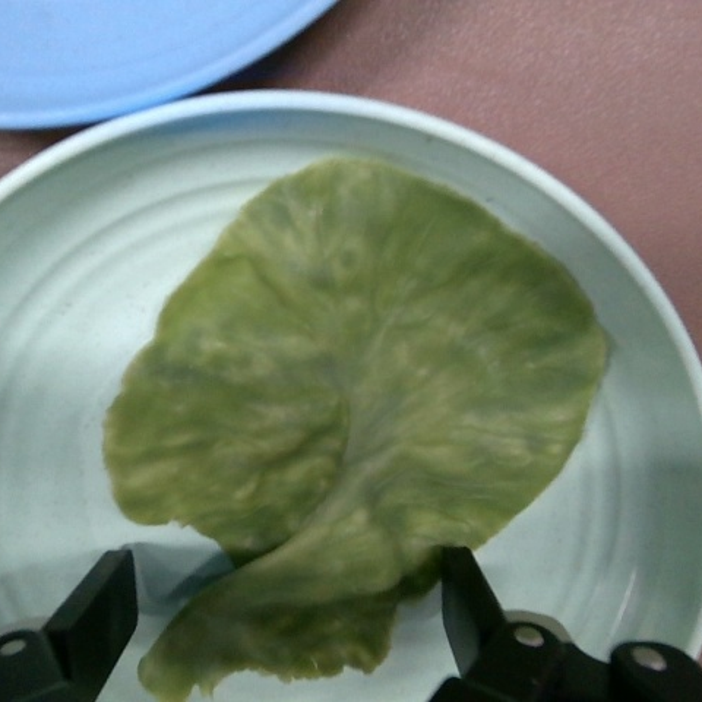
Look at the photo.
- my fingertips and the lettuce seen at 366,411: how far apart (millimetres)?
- About 57 mm
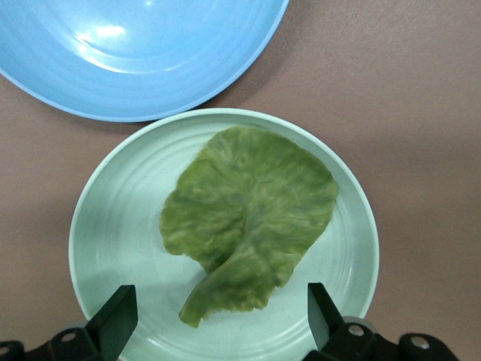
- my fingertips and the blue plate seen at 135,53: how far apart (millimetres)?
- About 151 mm
